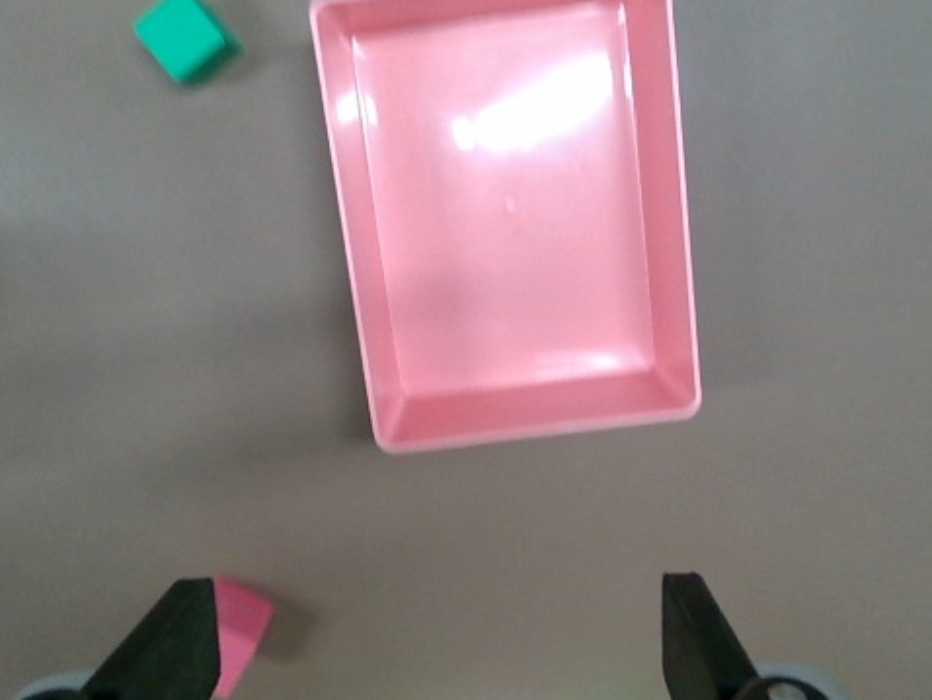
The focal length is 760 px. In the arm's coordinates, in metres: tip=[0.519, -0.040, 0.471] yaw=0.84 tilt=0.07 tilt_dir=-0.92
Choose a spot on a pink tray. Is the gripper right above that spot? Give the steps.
Pink tray: at (681, 231)
Where the gripper would land: (478, 280)
Error right in the image: about 0.146 m
Error up in the image: about 0.046 m
Image right, in the arm's axes = (cos(yaw), sin(yaw)) = (cos(0.84), sin(0.84)) = (0.667, 0.745)
Image up, in the arm's axes = (-sin(yaw), cos(yaw)) = (-0.745, 0.667)
Move = error right * image right + error up * image up = 0.146 * (0.667, 0.745) + 0.046 * (-0.745, 0.667) = (0.063, 0.139) m
Target = tip + move = (0.519, -0.040) + (0.063, 0.139) = (0.582, 0.099) m
Distance to move = sqrt(0.063^2 + 0.139^2) = 0.153 m
Lined up (within 0.02 m)? 0.153 >= 0.02, so no
